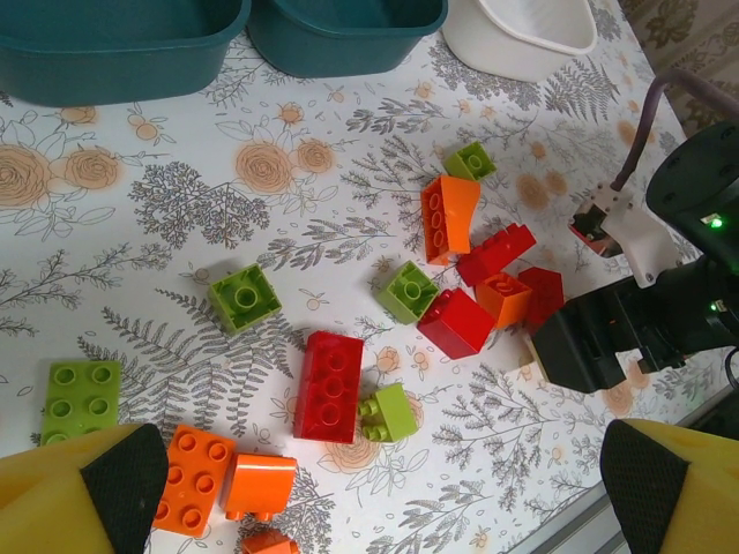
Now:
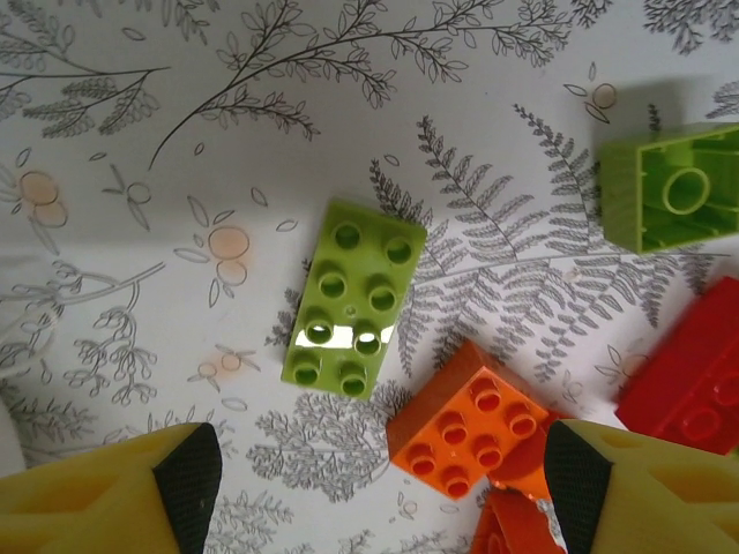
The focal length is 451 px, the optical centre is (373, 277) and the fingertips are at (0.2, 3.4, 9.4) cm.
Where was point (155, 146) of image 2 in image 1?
out of view
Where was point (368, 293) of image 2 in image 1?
[88, 405]
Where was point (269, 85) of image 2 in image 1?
[0, 315]
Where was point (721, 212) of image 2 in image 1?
[267, 301]
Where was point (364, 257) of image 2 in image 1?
[80, 386]
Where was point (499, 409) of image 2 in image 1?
[199, 446]
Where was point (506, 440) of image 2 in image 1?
[213, 467]
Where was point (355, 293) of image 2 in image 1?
[79, 410]
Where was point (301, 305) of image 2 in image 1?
[42, 435]
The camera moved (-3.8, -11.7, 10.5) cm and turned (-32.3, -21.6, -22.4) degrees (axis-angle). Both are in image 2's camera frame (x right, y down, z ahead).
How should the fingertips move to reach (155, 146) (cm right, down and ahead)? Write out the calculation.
Same point in image 1: out of view, so can't triangulate
Depth by eye ≈ 13.3 cm
Right of the camera = (x - centre x) × depth / focal length = (155 - 373) × 13.3 / 451 = -6.4 cm
Down from the camera = (y - centre y) × depth / focal length = (146 - 277) × 13.3 / 451 = -3.9 cm
Offset = (right, down, depth) - fingertips = (-6.4, -3.9, 13.3) - (0.2, 3.4, 9.4) = (-6.6, -7.3, 3.9) cm
Between the fingers? no
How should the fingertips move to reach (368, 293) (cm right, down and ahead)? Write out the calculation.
Same point in image 1: (88, 405)
Lens distortion: small
Without the rotation = (88, 405) rotated by (32.3, 21.6, 22.4) degrees = (303, 69)
Parallax in y = 69 - 293 = -224 px
Pixels from centre = 69 - 277 = -208 px
Depth = (focal length × move down - pixels from centre × move ahead) / parallax = (451 × (-11.7) - (-208) × 10.5) / (-224) = (-5276.7 - (-2184)) / (-224) = -3092.7 / (-224) = 13.8 cm
Right of the camera = (x - centre x) × depth / focal length = (368 - 373) × 13.8 / 451 = -0.2 cm
Down from the camera = (y - centre y) × depth / focal length = (293 - 277) × 13.8 / 451 = 0.5 cm
Offset = (right, down, depth) - fingertips = (-0.2, 0.5, 13.8) - (0.2, 3.4, 9.4) = (-0.4, -2.9, 4.4) cm
Between the fingers? no
